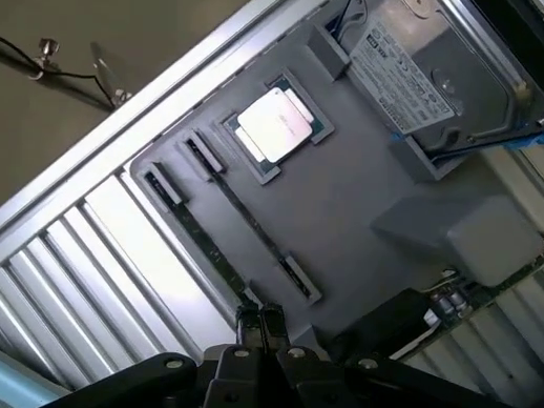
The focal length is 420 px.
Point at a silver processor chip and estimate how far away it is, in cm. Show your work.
Pixel: (274, 123)
Endpoints: (245, 147), (303, 104)
Size in pixels = √((303 - 245)² + (147 - 104)²) = 72 px
True size ≈ 4.9 cm
Depth = focal length × true size / size in pixels = 420 × 4.9 / 72 = 28.6 cm
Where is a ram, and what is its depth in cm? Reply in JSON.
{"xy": [493, 280], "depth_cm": 16.0}
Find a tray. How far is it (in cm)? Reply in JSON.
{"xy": [362, 200], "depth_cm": 29.6}
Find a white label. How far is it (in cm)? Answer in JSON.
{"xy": [400, 81], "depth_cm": 22.3}
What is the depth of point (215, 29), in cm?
30.9
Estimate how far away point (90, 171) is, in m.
0.323
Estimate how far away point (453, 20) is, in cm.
15.6
